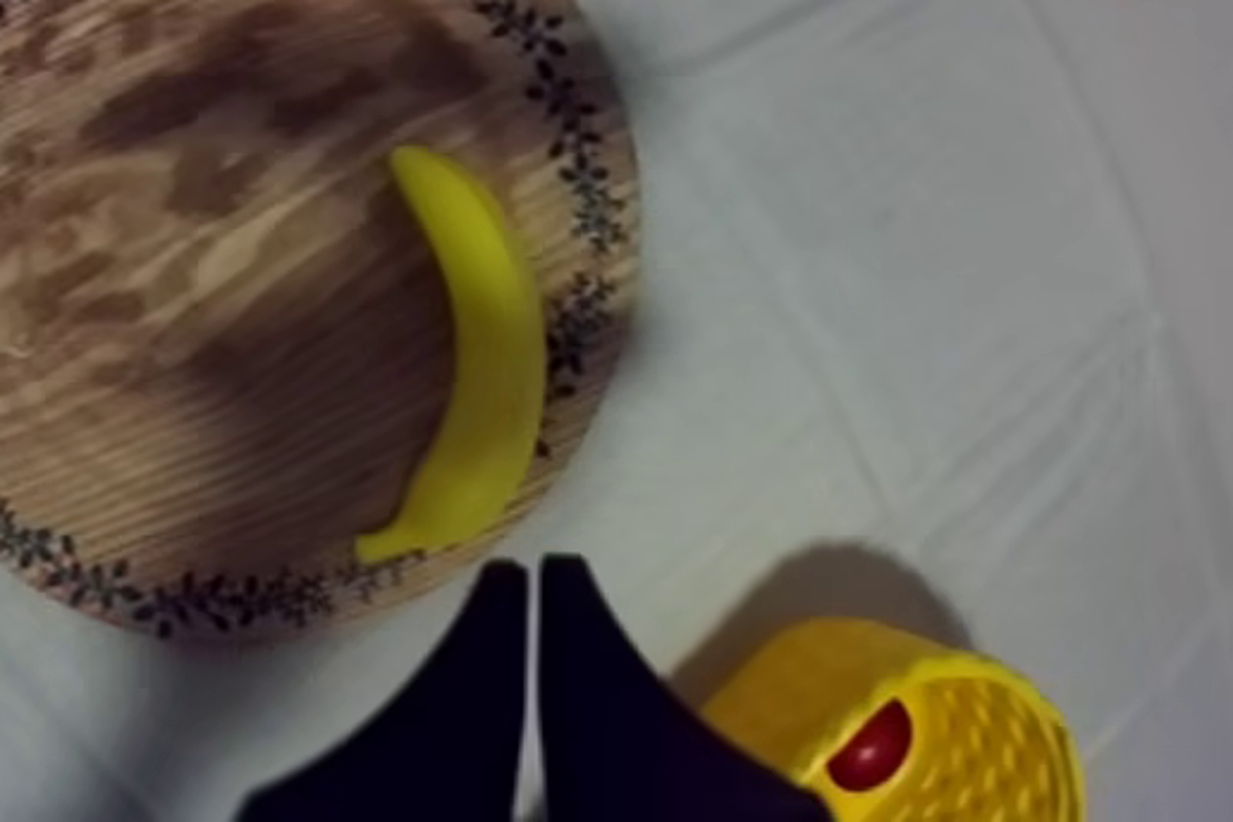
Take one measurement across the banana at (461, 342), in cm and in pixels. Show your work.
Physical size ≈ 12.4 cm
Edges: (444, 545), (475, 181)
Apparent size = sqrt((475 - 444)^2 + (545 - 181)^2) = 365 px
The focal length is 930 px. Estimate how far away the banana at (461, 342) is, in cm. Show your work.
Depth = focal length * physical size / apparent size = 930 * 12.4 / 365 = 31.6 cm
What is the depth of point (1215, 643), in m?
0.454
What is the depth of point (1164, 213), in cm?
39.7
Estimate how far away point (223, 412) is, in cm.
31.9
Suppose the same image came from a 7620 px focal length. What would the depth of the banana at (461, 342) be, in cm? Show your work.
Depth = focal length * physical size / apparent size = 7620 * 12.4 / 365 = 258.9 cm
